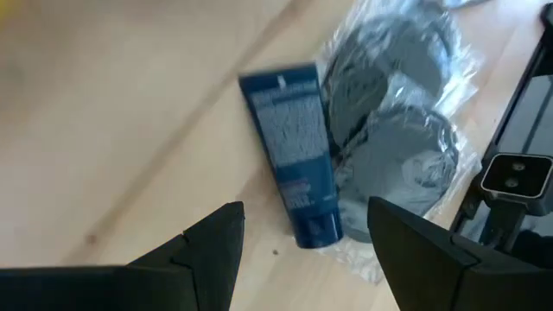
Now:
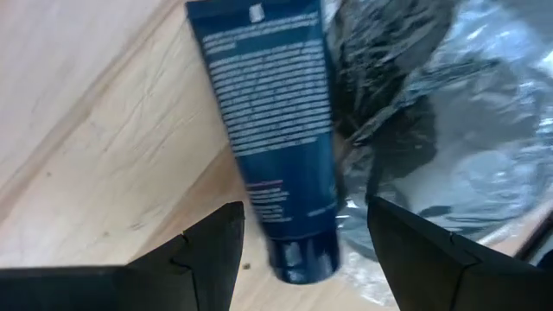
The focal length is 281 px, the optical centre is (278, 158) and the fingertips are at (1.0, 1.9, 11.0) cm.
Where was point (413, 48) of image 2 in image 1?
[368, 100]
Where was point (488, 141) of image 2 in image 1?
[415, 151]
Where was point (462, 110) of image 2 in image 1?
[399, 132]
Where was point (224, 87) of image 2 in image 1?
[266, 124]
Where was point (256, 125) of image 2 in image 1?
[287, 146]
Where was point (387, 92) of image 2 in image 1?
[357, 125]
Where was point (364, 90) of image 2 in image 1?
[344, 125]
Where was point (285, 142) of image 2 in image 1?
[306, 156]
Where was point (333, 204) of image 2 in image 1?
[335, 193]
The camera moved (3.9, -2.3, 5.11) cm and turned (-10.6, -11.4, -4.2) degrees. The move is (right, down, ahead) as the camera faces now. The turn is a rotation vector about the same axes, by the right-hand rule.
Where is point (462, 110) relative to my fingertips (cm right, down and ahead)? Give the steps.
Same point in image 1: (399, 132)
Lens distortion: small
Corrected for the turn = (399, 132) rotated by (10.6, 11.4, 4.2) degrees = (483, 84)
Disparity in y = 84 - 110 = -26 px
Pixels from centre = 84 - 158 = -74 px
Depth = (focal length * move down - pixels from centre * move ahead) / disparity = (281 * (-2.3) - (-74) * 5.11) / (-26) = (-646.3 - (-378.14)) / (-26) = -268.16 / (-26) = 10.3 cm
Right of the camera = (x - centre x) * depth / focal length = (462 - 278) * 10.3 / 281 = 6.7 cm
Down from the camera = (y - centre y) * depth / focal length = (110 - 158) * 10.3 / 281 = -1.8 cm
From the fingertips = (right, down, depth) - fingertips = (6.7, -1.8, 10.3) - (1.0, 1.9, 11.0) = (5.7, -3.7, -0.7) cm
Between the fingers? no
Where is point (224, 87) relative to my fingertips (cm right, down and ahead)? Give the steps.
Same point in image 1: (266, 124)
Lens distortion: small
Corrected for the turn = (266, 124) rotated by (10.6, 11.4, 4.2) degrees = (328, 70)
Disparity in x = 328 - 224 = 104 px
Pixels from centre = 328 - 278 = 50 px
Depth = (focal length * move right - pixels from centre * move ahead) / disparity = (281 * 3.9 - 50 * 5.11) / 104 = (1095.9 - 255.5) / 104 = 840.4 / 104 = 8.1 cm
Right of the camera = (x - centre x) * depth / focal length = (224 - 278) * 8.1 / 281 = -1.6 cm
Down from the camera = (y - centre y) * depth / focal length = (87 - 158) * 8.1 / 281 = -2.0 cm
From the fingertips = (right, down, depth) - fingertips = (-1.6, -2.0, 8.1) - (1.0, 1.9, 11.0) = (-2.6, -3.9, -2.9) cm
Between the fingers? no
